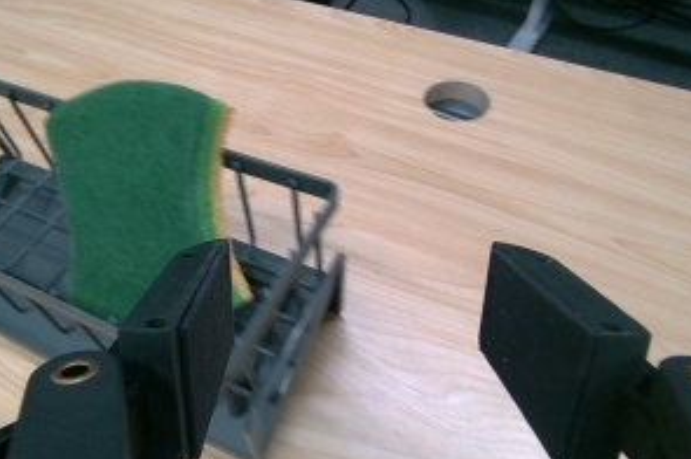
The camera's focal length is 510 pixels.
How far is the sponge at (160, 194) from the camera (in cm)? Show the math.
Actual span ≈ 6.5 cm
Edge pixels: (64, 208), (219, 187)
Apparent span = √((219 - 64)² + (208 - 187)²) = 156 px
Depth = focal length · actual span / apparent span = 510 · 6.5 / 156 = 21.2 cm
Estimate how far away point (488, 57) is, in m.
0.422
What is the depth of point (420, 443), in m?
0.242
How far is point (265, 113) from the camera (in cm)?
39.2
